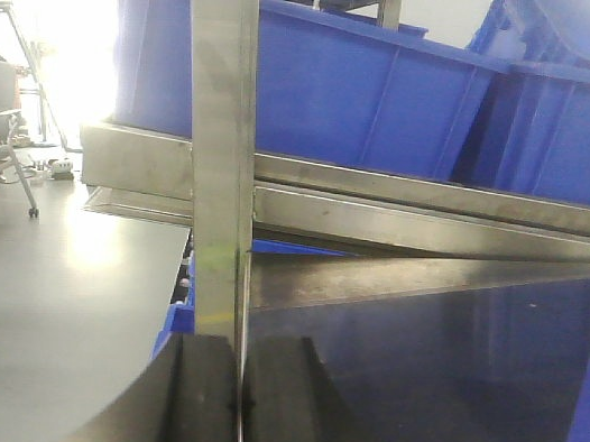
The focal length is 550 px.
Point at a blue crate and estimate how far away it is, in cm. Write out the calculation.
Pixel: (533, 148)
Edges: (527, 193), (549, 64)
Apparent size = √((549 - 527)² + (193 - 64)²) = 131 px
Physical size ≈ 14.7 cm
Distance from the camera = focal length × physical size / apparent size = 550 × 14.7 / 131 = 61.7 cm
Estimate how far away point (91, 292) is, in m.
2.25
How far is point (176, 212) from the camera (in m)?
0.64
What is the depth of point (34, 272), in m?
2.45
